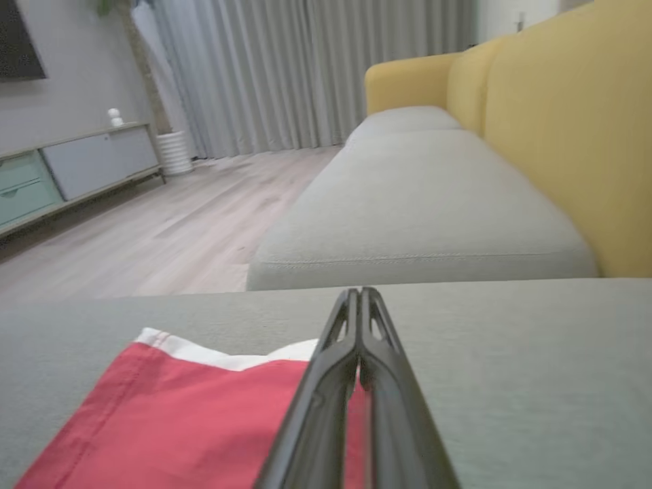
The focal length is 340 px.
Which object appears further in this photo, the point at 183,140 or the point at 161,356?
the point at 183,140

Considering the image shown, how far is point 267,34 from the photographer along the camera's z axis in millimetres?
3292

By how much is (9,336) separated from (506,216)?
0.682 metres

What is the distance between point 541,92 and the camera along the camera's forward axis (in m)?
0.732

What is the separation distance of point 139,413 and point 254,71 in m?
3.760

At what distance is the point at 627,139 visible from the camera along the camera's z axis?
0.422 meters

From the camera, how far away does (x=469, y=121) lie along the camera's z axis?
4.800 feet

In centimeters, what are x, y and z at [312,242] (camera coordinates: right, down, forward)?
(-2.1, -0.3, 56.0)

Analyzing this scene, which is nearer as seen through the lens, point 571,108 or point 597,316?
point 597,316

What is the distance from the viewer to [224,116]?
3.686 meters

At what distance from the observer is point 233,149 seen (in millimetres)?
3812

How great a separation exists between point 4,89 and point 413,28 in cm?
298.2

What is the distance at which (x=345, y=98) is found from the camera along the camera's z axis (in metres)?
3.371

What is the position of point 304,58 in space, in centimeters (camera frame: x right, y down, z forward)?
(-19.4, -174.6, 331.2)

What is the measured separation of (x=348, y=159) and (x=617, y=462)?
3.203ft

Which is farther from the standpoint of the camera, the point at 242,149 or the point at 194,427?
the point at 242,149

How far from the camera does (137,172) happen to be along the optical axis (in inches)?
103.97
